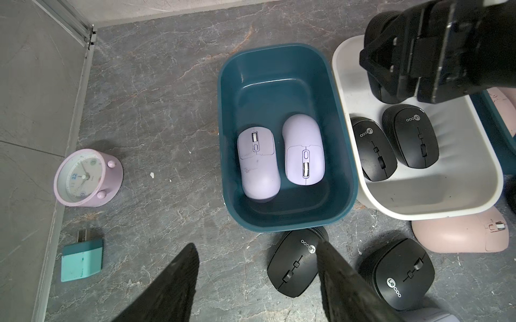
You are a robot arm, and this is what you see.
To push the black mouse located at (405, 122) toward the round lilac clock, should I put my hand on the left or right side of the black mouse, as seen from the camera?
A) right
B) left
A)
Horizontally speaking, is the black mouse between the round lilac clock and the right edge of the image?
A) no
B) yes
B)
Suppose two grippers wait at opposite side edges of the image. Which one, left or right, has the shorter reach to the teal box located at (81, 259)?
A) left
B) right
A)
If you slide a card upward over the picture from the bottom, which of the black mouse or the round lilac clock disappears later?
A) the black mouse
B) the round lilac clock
A)
